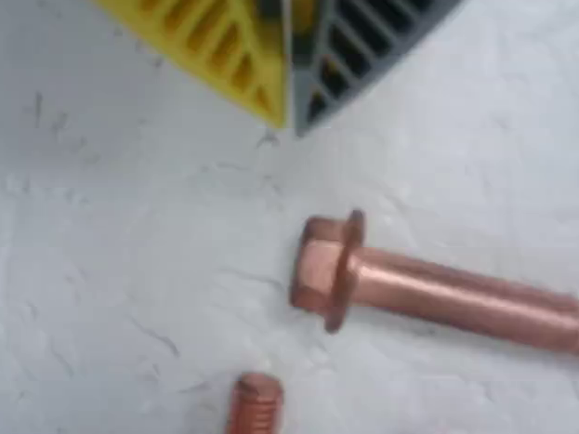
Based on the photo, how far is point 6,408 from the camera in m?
0.14

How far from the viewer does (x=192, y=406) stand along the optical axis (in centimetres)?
14.6

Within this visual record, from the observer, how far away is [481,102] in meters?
0.16

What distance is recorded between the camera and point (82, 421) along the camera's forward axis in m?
0.14

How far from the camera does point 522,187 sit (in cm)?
15.9

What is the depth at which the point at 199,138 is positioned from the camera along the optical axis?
0.17 m

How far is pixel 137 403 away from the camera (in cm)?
14.6

